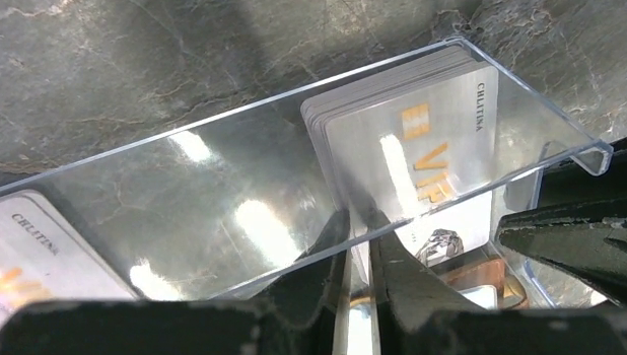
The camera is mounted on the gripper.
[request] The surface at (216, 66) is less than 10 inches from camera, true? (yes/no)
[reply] yes
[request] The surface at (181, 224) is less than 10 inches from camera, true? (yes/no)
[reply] yes
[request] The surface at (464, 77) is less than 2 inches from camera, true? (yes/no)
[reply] no
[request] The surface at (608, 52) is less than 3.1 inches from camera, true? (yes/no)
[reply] no
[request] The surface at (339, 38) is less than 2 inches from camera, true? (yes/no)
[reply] no
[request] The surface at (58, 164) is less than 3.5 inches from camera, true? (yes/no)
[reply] no
